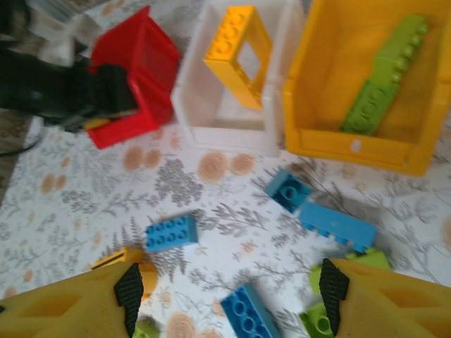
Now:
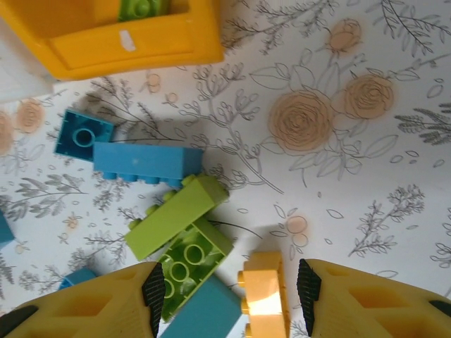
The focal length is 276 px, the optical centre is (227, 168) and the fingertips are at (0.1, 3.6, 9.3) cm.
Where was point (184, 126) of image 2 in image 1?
[366, 209]
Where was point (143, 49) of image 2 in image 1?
[364, 153]
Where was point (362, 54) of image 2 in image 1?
out of view
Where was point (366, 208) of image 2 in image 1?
out of view
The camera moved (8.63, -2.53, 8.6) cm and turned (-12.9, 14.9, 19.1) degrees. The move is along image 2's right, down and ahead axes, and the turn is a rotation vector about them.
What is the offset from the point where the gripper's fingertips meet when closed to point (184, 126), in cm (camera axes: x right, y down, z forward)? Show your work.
In image 1: (366, 209)
Lens distortion: small
With the camera's turn undone = (366, 209) rotated by (12.9, -14.9, -19.1) degrees = (282, 114)
Shift in x = 282 - 184 = 98 px
Pixels from centre = 282 - 227 = 55 px
Depth = (focal length * move right - pixels from centre * move ahead) / shift = (276 * 8.63 - 55 * 8.6) / 98 = (2381.88 - 473) / 98 = 1908.88 / 98 = 19.5 cm
Right of the camera = (x - centre x) * depth / focal length = (184 - 227) * 19.5 / 276 = -3.0 cm
Down from the camera = (y - centre y) * depth / focal length = (126 - 168) * 19.5 / 276 = -3.0 cm
From the fingertips = (right, down, depth) - fingertips = (-3.0, -3.0, 19.5) - (0.1, 3.6, 9.3) = (-3.1, -6.6, 10.2) cm
Between the fingers? no
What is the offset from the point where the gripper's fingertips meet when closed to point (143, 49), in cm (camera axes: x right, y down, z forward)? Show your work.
In image 1: (364, 153)
Lens distortion: small
With the camera's turn undone = (364, 153) rotated by (12.9, -14.9, -19.1) degrees = (267, 62)
Shift in x = 267 - 143 = 124 px
Pixels from centre = 267 - 227 = 40 px
Depth = (focal length * move right - pixels from centre * move ahead) / shift = (276 * 8.63 - 40 * 8.6) / 124 = (2381.88 - 344) / 124 = 2037.88 / 124 = 16.4 cm
Right of the camera = (x - centre x) * depth / focal length = (143 - 227) * 16.4 / 276 = -5.0 cm
Down from the camera = (y - centre y) * depth / focal length = (49 - 168) * 16.4 / 276 = -7.1 cm
From the fingertips = (right, down, depth) - fingertips = (-5.0, -7.1, 16.4) - (0.1, 3.6, 9.3) = (-5.1, -10.7, 7.1) cm
Between the fingers? no
